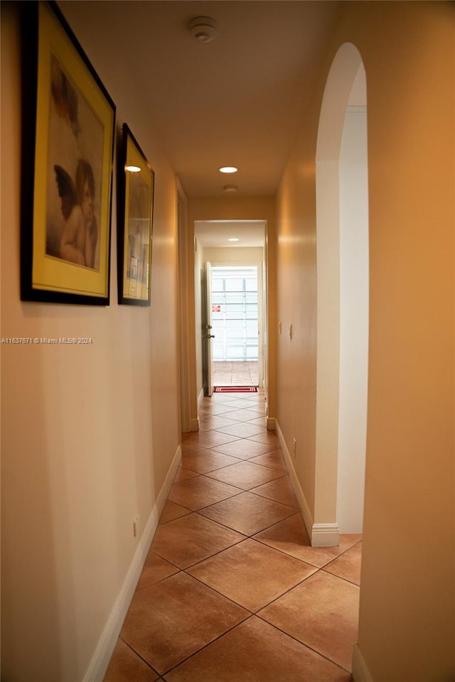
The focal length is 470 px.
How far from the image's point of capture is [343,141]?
2660 mm

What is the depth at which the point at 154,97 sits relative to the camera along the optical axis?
2.58 metres

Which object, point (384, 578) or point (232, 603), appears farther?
point (232, 603)

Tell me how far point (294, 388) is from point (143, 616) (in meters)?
1.94

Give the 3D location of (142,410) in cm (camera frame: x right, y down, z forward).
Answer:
(-46, 38, 257)

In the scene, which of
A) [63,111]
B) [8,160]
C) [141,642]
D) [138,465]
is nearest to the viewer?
[8,160]

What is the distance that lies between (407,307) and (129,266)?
1370mm

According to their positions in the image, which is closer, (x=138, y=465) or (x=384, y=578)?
(x=384, y=578)

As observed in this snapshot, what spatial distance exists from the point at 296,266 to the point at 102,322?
76.2 inches

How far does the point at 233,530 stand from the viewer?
9.64 feet

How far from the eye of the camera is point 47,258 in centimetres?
121

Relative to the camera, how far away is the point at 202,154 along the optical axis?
11.8 feet

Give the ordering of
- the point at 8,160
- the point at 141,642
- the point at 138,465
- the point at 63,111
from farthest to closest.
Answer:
the point at 138,465
the point at 141,642
the point at 63,111
the point at 8,160

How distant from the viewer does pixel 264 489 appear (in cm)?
357

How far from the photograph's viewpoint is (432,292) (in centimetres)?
106

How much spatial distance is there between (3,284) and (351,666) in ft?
5.96

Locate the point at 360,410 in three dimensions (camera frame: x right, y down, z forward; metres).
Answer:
(0.78, 0.41, 2.77)

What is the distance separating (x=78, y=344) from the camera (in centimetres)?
154

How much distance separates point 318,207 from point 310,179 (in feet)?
0.83

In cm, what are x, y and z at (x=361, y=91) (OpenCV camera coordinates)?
(71, -131, 248)

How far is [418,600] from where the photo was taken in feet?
3.83

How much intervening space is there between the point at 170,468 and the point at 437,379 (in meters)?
2.92

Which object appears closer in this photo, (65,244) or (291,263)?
(65,244)
